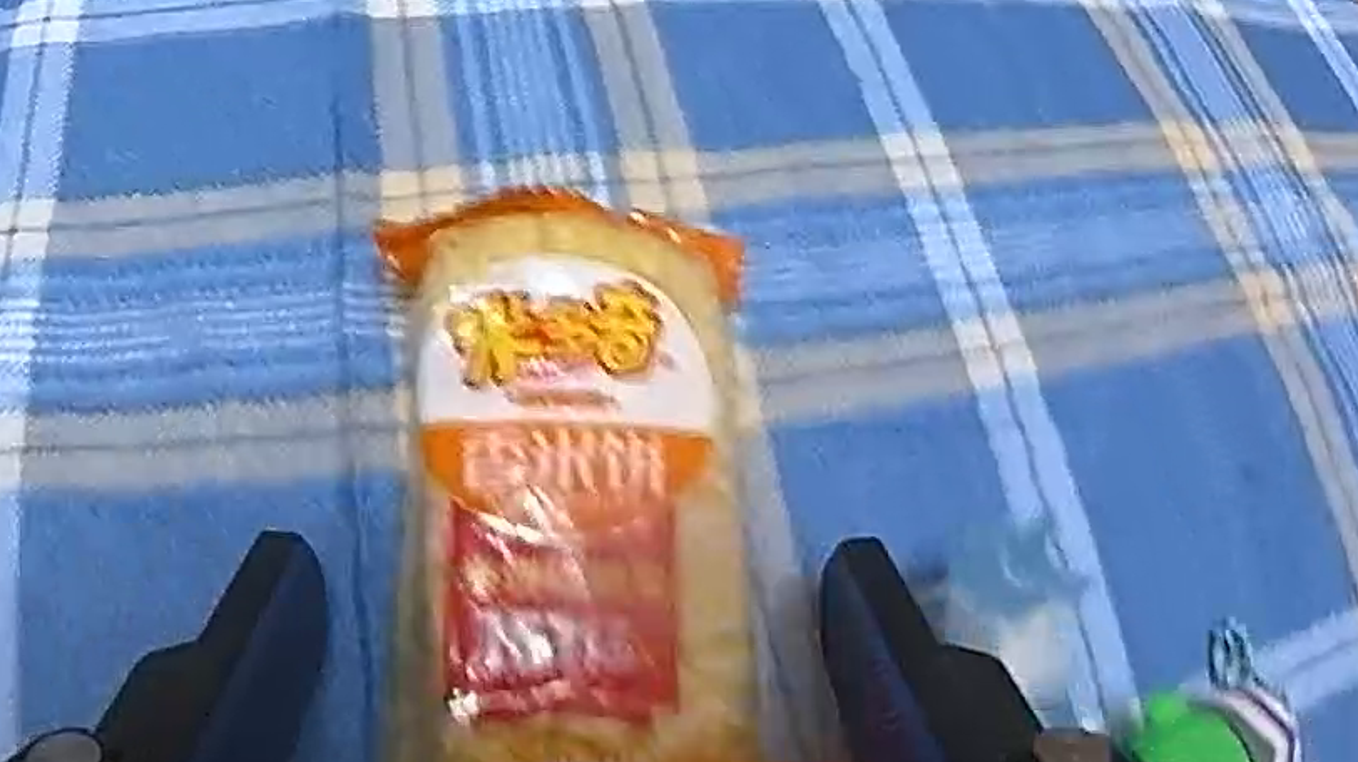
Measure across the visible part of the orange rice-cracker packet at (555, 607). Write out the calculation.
True size ≈ 3.8 cm
Edge pixels: (399, 595), (748, 622)
Apparent size = √((748 - 399)² + (622 - 595)²) = 350 px
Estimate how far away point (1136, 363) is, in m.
0.154
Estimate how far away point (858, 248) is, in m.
0.159
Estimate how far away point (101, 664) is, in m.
0.112
